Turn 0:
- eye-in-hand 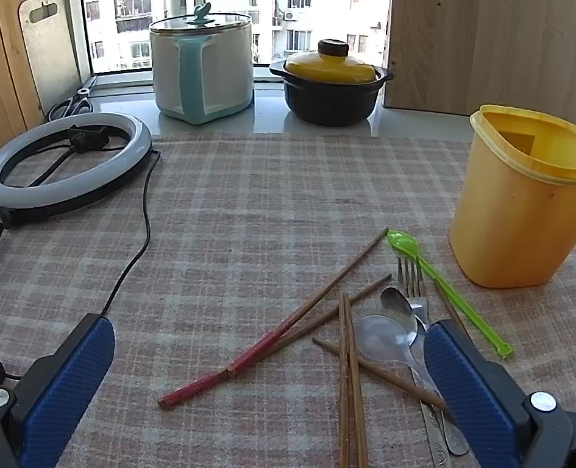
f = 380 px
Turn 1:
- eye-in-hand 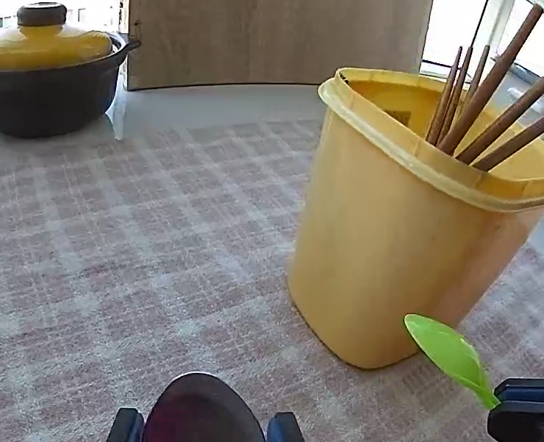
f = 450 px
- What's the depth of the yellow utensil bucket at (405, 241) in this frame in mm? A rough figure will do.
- It's about 197 mm away.
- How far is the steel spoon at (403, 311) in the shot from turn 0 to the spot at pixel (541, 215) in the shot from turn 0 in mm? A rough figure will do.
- Approximately 140 mm.
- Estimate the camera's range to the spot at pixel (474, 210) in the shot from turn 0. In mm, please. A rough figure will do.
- Close to 307 mm.
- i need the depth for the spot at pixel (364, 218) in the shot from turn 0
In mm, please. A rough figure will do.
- I'd estimate 396 mm.
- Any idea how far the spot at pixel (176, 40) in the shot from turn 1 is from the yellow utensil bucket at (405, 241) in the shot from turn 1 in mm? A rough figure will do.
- That's roughly 437 mm.
